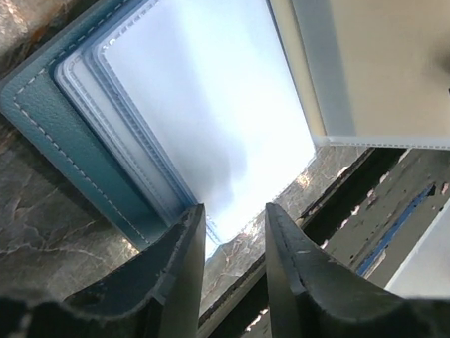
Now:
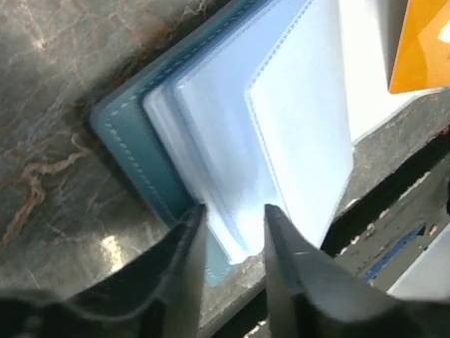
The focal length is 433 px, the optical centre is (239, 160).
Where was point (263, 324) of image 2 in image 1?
[264, 313]
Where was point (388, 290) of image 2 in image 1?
[405, 260]
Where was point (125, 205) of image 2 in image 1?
[60, 207]
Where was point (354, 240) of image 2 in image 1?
[355, 211]
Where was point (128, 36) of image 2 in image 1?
[10, 15]
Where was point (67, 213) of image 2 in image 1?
out of view
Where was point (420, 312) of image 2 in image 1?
on the gripper
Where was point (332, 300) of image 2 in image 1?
on the gripper
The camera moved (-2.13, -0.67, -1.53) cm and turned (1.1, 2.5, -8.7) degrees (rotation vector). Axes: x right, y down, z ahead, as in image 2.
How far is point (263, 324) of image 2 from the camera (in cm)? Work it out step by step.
In image 1: (264, 313)
Lens distortion: small
Without the rotation = (264, 313) rotated by (-1.1, -2.5, 8.7) degrees = (221, 323)
Shift in x = 221 - 263 = -42 px
Pixels from centre = 221 - 239 = -18 px
Depth = (focal length * move right - pixels from centre * move ahead) / shift = (433 * (-2.13) - (-18) * (-1.53)) / (-42) = (-922.29 - 27.54) / (-42) = -949.83 / (-42) = 22.6 cm
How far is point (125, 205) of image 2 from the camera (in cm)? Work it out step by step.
In image 1: (60, 207)
Lens distortion: small
Without the rotation = (60, 207) rotated by (-1.1, -2.5, 8.7) degrees = (31, 187)
Shift in x = 31 - 125 = -94 px
Pixels from centre = 31 - 239 = -208 px
Depth = (focal length * move right - pixels from centre * move ahead) / shift = (433 * (-2.13) - (-208) * (-1.53)) / (-94) = (-922.29 - 318.24) / (-94) = -1240.53 / (-94) = 13.2 cm
